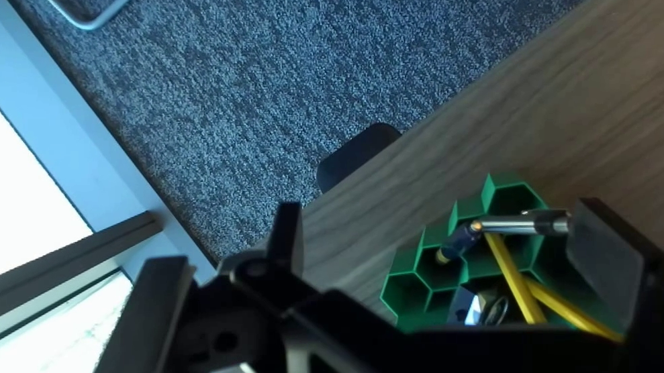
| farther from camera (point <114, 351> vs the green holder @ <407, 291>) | the green holder @ <407, 291> |
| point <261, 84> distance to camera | 107 centimetres |
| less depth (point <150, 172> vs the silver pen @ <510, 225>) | the silver pen @ <510, 225> |
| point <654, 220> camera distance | 27 centimetres |
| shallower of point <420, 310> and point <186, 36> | point <420, 310> |
